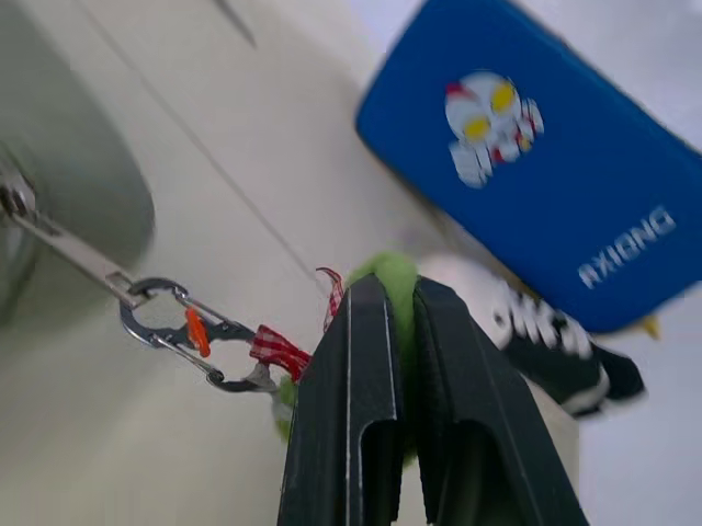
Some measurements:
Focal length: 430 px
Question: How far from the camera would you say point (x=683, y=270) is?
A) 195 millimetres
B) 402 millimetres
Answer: B

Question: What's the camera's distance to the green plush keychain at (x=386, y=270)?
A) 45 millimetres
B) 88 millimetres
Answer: B

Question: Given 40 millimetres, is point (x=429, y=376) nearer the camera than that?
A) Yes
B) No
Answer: B

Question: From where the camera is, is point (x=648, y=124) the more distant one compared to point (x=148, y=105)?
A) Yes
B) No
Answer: A

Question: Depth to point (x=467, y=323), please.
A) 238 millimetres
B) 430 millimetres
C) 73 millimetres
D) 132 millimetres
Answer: C

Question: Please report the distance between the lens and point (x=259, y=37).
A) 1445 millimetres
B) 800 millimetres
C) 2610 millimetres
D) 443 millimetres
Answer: D

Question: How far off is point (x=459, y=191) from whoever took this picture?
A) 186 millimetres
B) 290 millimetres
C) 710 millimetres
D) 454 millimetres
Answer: D

